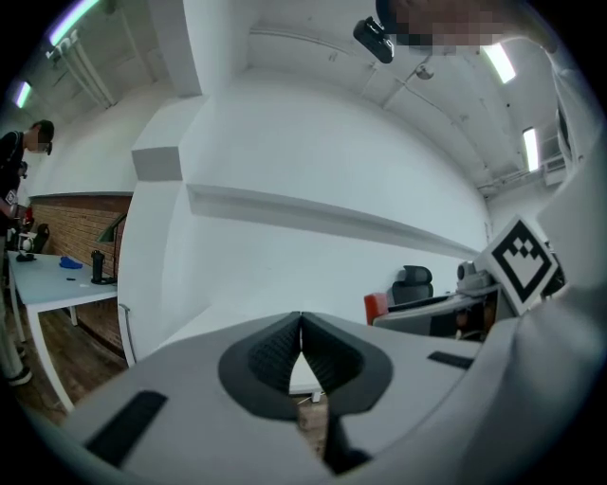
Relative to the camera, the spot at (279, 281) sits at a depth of 88.1cm.
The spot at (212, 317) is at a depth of 59.9cm.
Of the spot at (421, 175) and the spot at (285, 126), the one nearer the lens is the spot at (285, 126).
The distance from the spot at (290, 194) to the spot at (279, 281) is 54.1cm.
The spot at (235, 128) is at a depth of 78.0cm.
